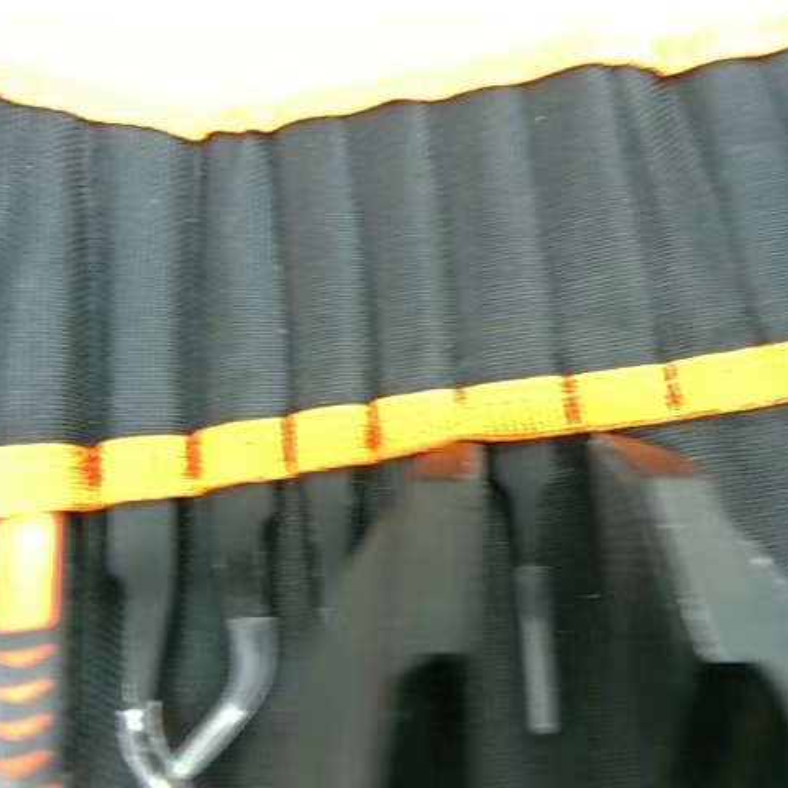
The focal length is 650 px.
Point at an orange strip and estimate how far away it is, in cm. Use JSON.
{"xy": [25, 583], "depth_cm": 9.4}
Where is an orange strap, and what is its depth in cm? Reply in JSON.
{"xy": [43, 476], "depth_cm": 9.8}
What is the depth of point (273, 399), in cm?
10.7
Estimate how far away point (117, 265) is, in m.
0.113
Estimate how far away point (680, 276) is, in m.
0.115
